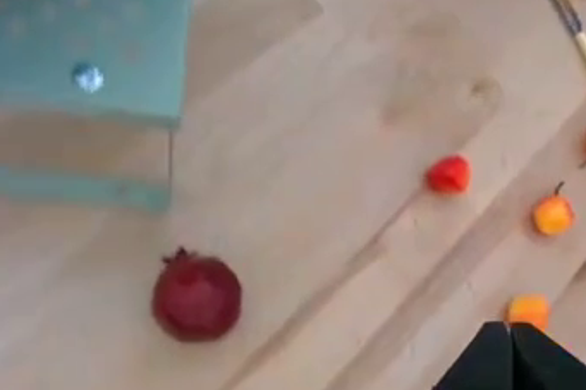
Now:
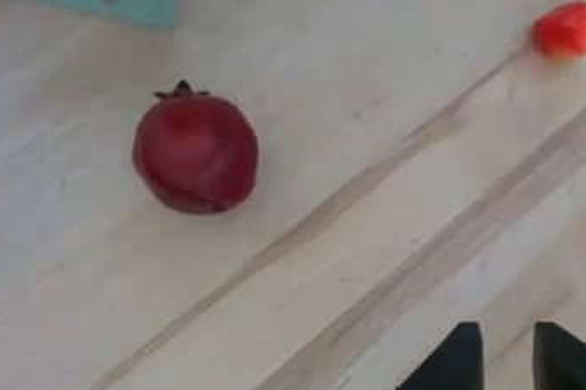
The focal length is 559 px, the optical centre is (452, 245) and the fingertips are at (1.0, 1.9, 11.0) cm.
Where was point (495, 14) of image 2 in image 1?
[395, 170]
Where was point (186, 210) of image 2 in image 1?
[192, 339]
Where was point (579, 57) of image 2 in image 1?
[461, 193]
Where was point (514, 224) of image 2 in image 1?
[431, 317]
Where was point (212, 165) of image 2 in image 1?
[211, 306]
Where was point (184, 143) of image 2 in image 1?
[190, 294]
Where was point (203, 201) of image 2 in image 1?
[206, 332]
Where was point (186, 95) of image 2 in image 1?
[185, 258]
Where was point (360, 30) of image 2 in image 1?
[302, 193]
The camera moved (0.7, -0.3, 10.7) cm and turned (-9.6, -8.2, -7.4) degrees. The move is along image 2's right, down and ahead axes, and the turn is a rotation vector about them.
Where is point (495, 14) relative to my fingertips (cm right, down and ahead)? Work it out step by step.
In image 1: (395, 170)
Lens distortion: small
With the camera's turn undone = (395, 170) rotated by (9.6, 8.2, 7.4) degrees = (491, 70)
Shift in y = 70 - 14 = 56 px
Pixels from centre = 70 - 245 = -175 px
Depth = (focal length · move down - pixels from centre · move ahead) / shift = (559 · (-0.3) - (-175) · 10.7) / 56 = (-167.7 - (-1872.5)) / 56 = 1704.8 / 56 = 30.4 cm
Right of the camera = (x - centre x) · depth / focal length = (495 - 452) · 30.4 / 559 = 2.3 cm
Down from the camera = (y - centre y) · depth / focal length = (14 - 245) · 30.4 / 559 = -12.6 cm
From the fingertips = (right, down, depth) - fingertips = (2.3, -12.6, 30.4) - (1.0, 1.9, 11.0) = (1.3, -14.5, 19.4) cm
If I closed now, would that point be between the fingertips? no
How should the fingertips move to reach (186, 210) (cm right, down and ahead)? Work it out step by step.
In image 1: (192, 339)
Lens distortion: small
With the camera's turn undone = (192, 339) rotated by (9.6, 8.2, 7.4) degrees = (282, 215)
Shift in x = 282 - 186 = 96 px
Pixels from centre = 282 - 452 = -170 px
Depth = (focal length · move right - pixels from centre · move ahead) / shift = (559 · 0.7 - (-170) · 10.7) / 96 = (391.3 - (-1819)) / 96 = 2210.3 / 96 = 23.0 cm
Right of the camera = (x - centre x) · depth / focal length = (186 - 452) · 23.0 / 559 = -10.9 cm
Down from the camera = (y - centre y) · depth / focal length = (210 - 245) · 23.0 / 559 = -1.4 cm
From the fingertips = (right, down, depth) - fingertips = (-10.9, -1.4, 23.0) - (1.0, 1.9, 11.0) = (-11.9, -3.3, 12.0) cm
If I closed now, would that point be between the fingertips? no
